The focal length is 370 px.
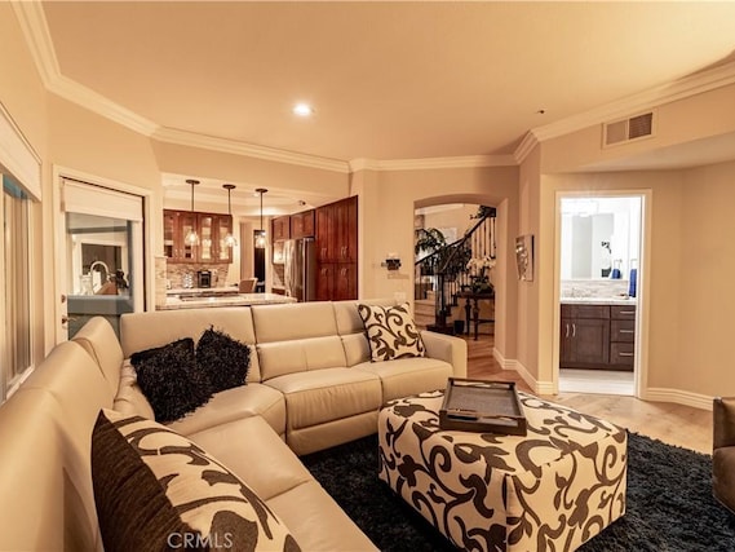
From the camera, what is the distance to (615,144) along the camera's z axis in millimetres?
3277

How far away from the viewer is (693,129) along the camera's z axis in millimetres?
2836

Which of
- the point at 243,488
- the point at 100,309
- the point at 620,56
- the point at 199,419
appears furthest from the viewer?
the point at 100,309

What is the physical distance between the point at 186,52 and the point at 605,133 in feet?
11.2

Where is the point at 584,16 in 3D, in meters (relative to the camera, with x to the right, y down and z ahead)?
(1.19, -1.43, 2.08)

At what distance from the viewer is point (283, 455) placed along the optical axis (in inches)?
62.4

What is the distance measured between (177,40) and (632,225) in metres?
6.02

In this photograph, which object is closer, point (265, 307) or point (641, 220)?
point (265, 307)

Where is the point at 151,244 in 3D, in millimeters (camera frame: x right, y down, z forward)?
(-2169, -311, 3707)

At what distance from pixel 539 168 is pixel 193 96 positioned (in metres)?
3.34

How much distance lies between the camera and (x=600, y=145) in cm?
339

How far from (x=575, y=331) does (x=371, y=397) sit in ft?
11.2

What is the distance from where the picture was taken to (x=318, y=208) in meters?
5.62

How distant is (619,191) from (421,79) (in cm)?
243

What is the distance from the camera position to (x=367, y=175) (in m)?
4.87

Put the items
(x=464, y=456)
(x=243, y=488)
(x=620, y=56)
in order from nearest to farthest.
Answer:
(x=243, y=488)
(x=464, y=456)
(x=620, y=56)

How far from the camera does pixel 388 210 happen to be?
16.3 feet

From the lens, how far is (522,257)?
432 cm

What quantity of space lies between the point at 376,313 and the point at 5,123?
2.59m

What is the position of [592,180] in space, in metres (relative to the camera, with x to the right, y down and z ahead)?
(2.26, -0.96, 3.79)

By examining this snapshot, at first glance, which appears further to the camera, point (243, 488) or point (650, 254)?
point (650, 254)

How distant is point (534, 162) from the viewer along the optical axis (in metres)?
4.05

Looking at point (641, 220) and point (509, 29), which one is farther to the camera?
point (641, 220)
